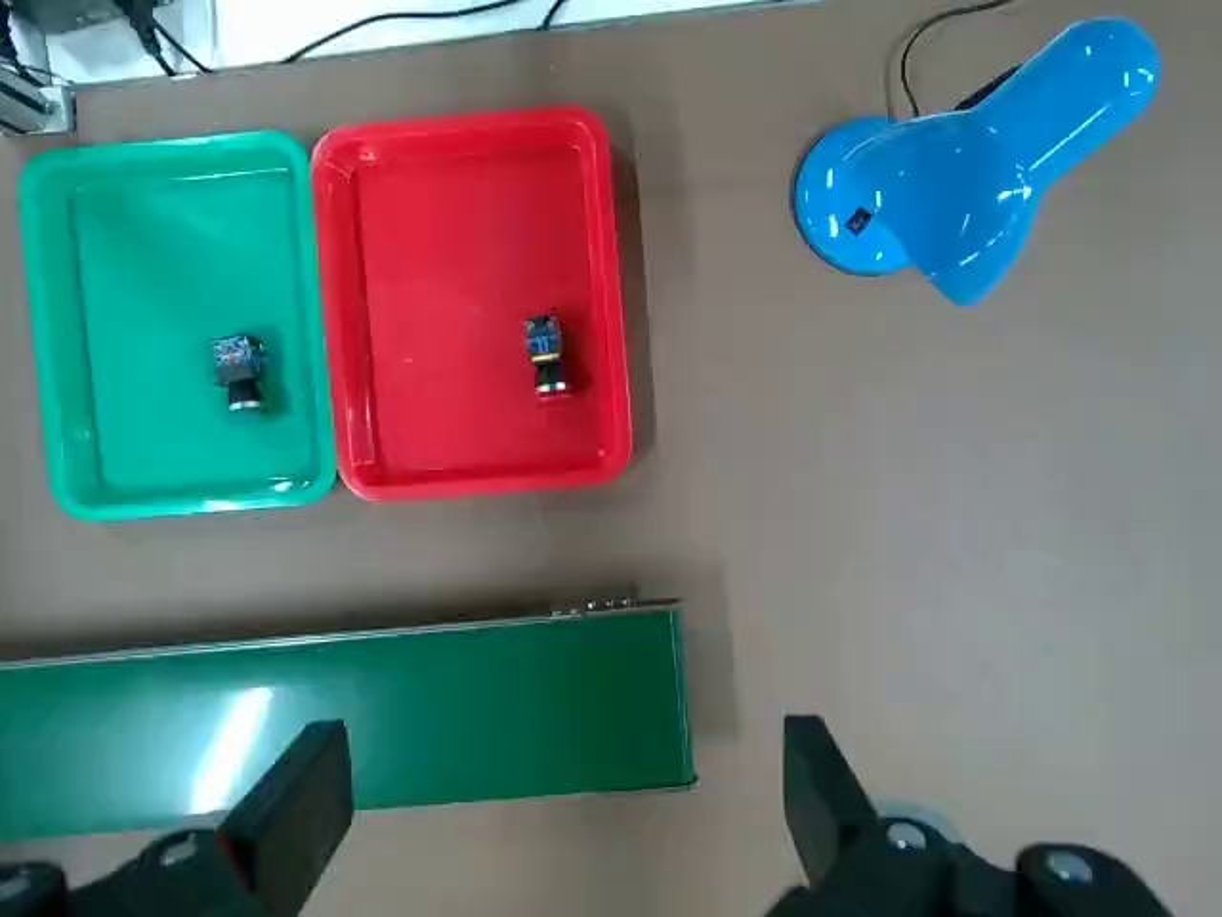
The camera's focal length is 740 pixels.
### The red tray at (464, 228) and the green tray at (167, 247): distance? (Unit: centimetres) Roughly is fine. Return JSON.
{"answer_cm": 28}

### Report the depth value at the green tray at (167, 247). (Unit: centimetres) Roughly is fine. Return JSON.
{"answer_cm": 68}

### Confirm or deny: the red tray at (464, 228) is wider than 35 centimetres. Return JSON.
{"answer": false}

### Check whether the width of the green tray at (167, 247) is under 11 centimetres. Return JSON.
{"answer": false}

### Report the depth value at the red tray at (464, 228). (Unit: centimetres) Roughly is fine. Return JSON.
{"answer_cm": 67}

